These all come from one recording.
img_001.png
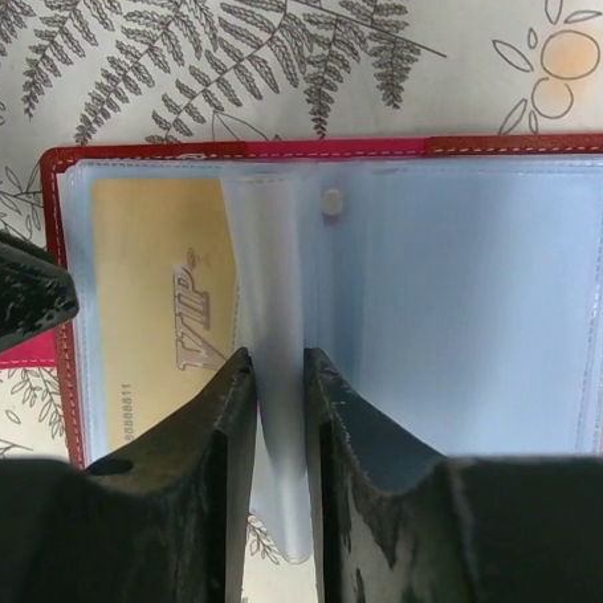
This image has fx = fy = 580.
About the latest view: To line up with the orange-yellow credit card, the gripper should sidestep left.
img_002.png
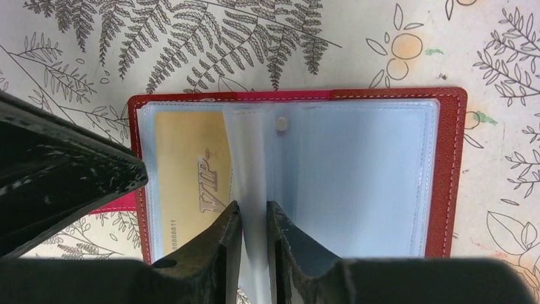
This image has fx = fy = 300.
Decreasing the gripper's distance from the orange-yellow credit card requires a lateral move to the left.
